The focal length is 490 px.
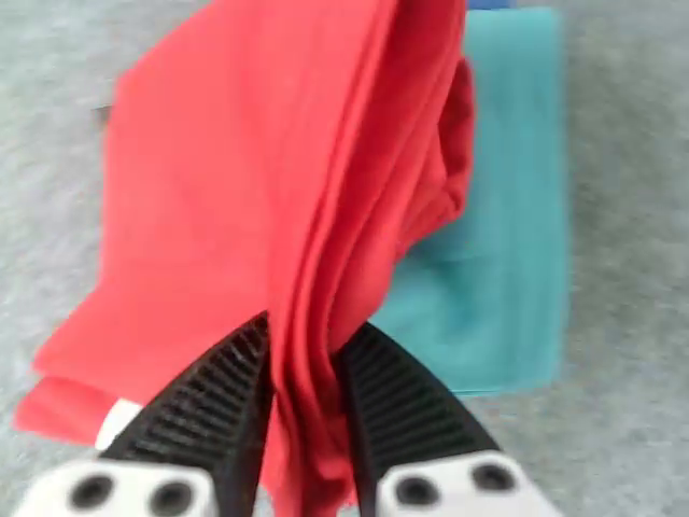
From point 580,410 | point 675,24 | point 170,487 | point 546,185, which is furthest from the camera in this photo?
point 580,410

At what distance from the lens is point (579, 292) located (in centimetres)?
25.9

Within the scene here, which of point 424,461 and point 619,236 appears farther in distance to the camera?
point 619,236

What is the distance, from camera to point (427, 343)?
0.207 meters

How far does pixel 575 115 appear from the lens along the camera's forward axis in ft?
0.810

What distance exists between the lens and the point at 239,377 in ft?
0.334

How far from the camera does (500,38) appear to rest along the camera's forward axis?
0.194m

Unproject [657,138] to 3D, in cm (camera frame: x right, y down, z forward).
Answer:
(15.8, -5.6, 24.3)

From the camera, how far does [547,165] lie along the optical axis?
194 millimetres

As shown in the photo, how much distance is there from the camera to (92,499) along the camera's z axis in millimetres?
73

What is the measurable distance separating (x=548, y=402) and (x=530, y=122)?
0.509 feet

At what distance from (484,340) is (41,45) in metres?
0.286

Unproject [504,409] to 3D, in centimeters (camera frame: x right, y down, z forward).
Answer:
(9.1, 8.7, 26.9)

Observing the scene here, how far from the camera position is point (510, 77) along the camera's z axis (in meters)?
0.193

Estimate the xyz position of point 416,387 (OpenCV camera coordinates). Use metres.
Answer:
(0.016, 0.028, 0.100)

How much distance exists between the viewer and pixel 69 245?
29.1 centimetres

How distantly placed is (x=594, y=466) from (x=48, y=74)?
375 mm

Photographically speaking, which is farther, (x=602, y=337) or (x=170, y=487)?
(x=602, y=337)

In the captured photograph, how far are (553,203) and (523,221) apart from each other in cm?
1.3

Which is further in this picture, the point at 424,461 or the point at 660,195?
the point at 660,195

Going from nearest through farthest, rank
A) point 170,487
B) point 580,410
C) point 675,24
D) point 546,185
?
point 170,487
point 546,185
point 675,24
point 580,410

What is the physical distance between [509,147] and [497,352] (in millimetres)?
84
